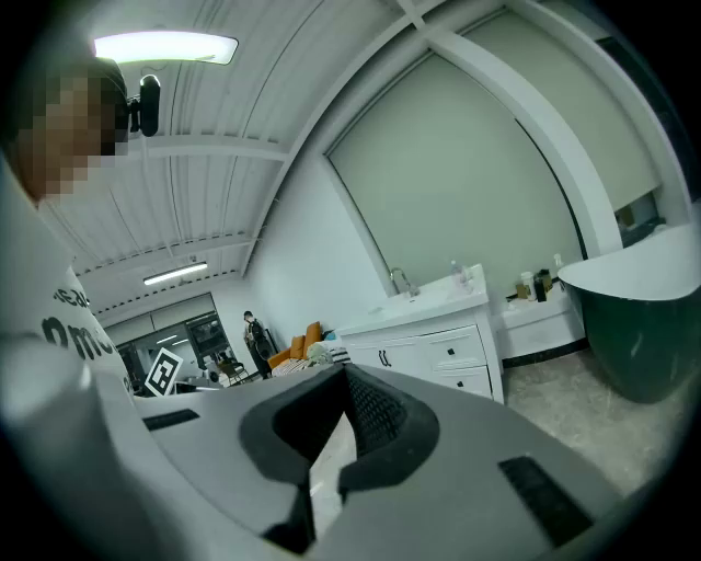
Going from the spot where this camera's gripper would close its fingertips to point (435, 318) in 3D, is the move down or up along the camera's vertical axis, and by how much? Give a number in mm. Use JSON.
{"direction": "down", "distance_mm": 120}

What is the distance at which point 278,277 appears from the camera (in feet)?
8.651

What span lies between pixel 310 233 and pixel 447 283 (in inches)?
58.98

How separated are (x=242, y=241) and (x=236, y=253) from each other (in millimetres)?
730

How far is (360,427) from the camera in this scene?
8.1 centimetres

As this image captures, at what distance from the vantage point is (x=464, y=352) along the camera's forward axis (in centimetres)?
66.1

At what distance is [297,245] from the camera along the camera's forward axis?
2067mm

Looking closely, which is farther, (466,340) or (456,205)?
(456,205)

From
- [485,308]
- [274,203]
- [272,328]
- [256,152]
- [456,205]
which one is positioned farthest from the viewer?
[272,328]

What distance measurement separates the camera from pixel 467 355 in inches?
25.83

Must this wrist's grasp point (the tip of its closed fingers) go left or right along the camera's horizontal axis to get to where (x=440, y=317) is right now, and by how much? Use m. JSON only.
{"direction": "right", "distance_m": 0.432}

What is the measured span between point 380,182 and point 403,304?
1065mm

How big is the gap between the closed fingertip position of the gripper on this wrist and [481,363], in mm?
873

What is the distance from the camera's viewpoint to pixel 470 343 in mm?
636

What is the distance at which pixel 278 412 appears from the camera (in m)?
0.055

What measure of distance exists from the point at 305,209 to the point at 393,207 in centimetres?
103.8

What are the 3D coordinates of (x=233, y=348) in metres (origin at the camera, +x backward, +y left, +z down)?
(-3.279, 2.736, 1.583)

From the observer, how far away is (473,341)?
0.624 m

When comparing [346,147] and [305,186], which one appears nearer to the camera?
[346,147]

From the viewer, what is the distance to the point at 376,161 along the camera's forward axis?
1.288 meters

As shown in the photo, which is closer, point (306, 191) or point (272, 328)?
point (306, 191)

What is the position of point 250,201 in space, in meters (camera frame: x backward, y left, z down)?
(-2.073, 1.461, -1.187)

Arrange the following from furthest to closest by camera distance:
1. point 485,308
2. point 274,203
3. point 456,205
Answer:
point 274,203
point 456,205
point 485,308

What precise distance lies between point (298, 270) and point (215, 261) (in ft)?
7.653

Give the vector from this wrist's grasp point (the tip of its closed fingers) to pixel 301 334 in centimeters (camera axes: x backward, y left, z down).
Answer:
(-254.5, 80.2, 83.6)

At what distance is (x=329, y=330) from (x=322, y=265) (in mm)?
858

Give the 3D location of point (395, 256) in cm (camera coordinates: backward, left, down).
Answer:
(-143.9, -41.1, -22.3)
